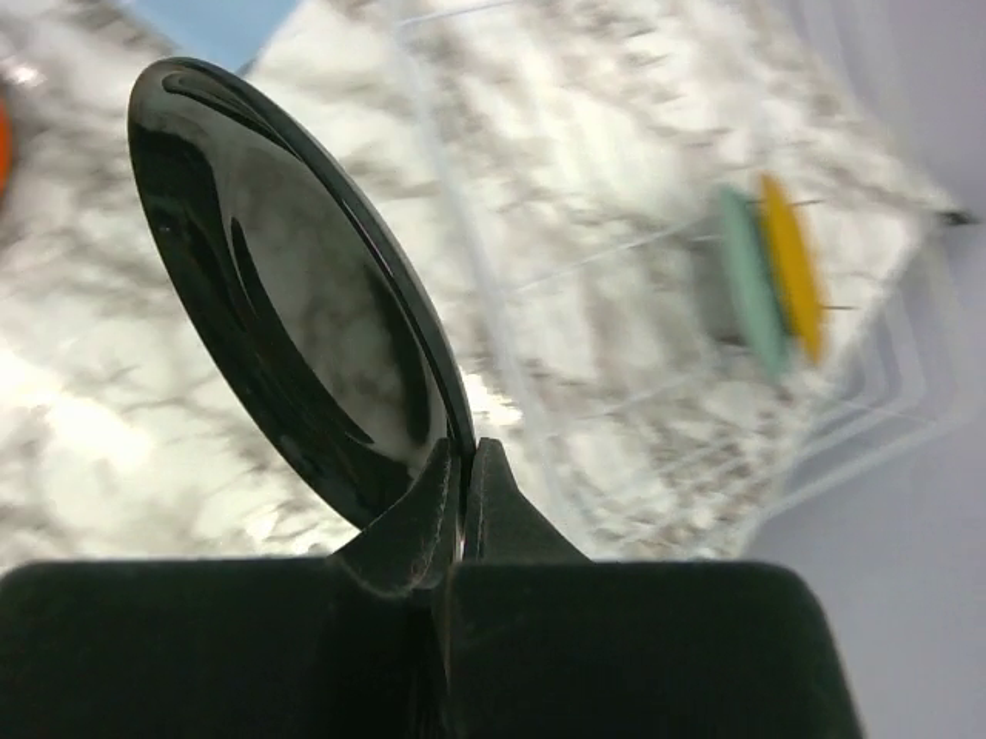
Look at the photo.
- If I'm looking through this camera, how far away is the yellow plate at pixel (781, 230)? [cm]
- 38.1 cm
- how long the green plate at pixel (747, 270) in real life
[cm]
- 13.0 cm
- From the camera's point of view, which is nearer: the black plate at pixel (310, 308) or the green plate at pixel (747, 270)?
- the black plate
